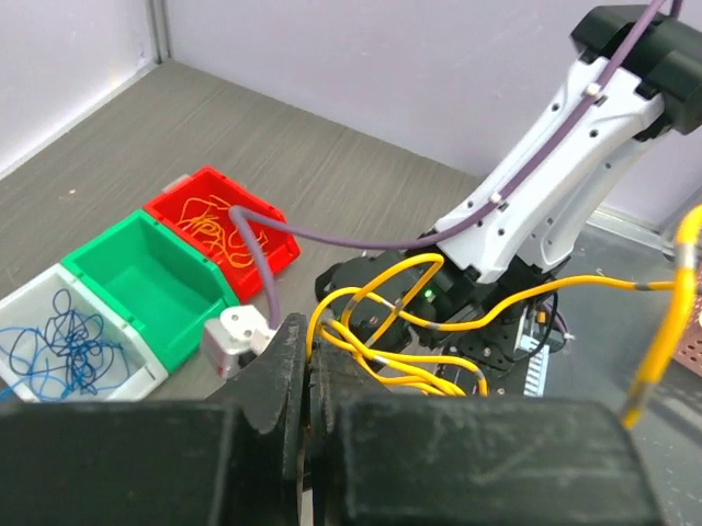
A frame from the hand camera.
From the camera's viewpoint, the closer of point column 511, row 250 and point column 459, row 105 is point column 511, row 250.
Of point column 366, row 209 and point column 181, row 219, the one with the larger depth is point column 366, row 209.
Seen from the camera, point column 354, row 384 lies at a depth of 89 millimetres.
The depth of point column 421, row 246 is 414 millimetres.
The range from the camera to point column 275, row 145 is 837 millimetres.
